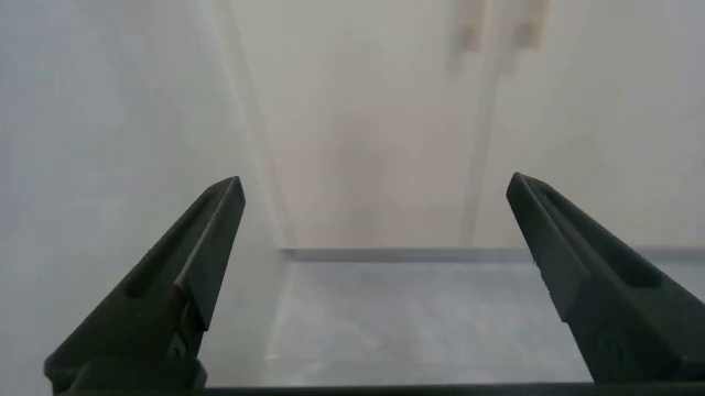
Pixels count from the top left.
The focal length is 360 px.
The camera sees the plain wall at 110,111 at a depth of 36.3 centimeters.
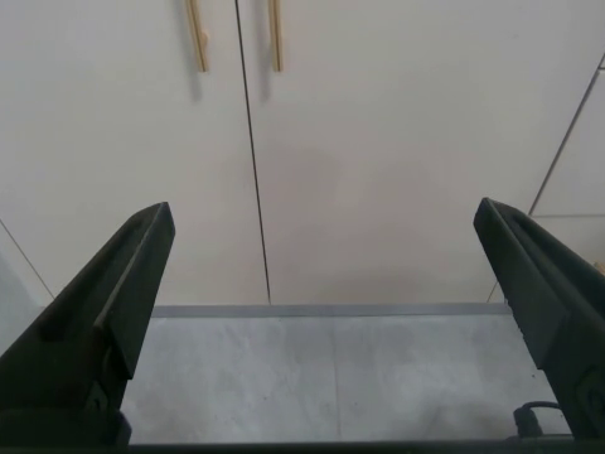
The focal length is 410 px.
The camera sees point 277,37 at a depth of 41.2 centimeters.
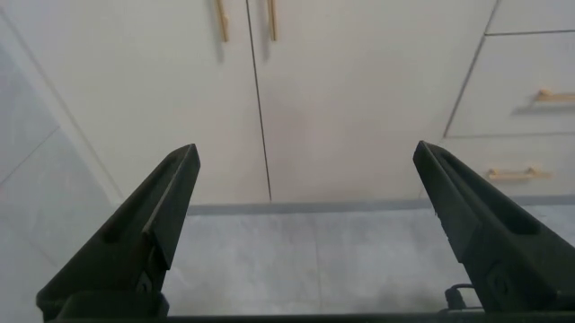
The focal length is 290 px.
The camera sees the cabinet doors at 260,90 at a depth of 55.7 centimeters.
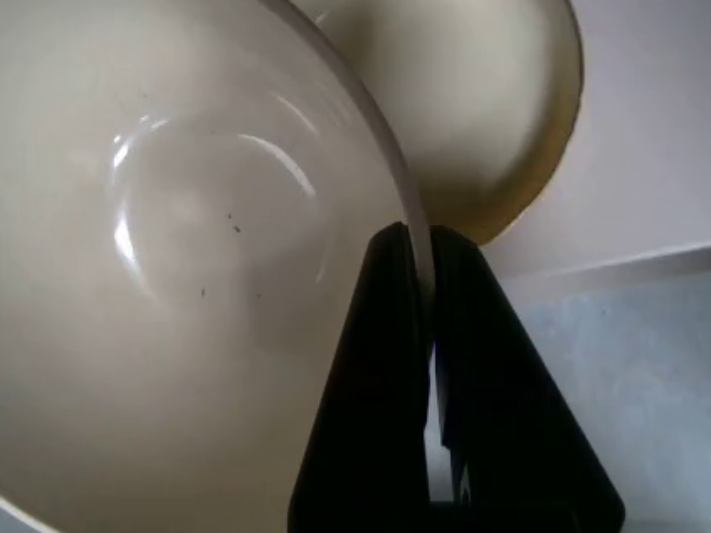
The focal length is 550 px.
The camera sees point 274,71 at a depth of 14.1 centimeters.
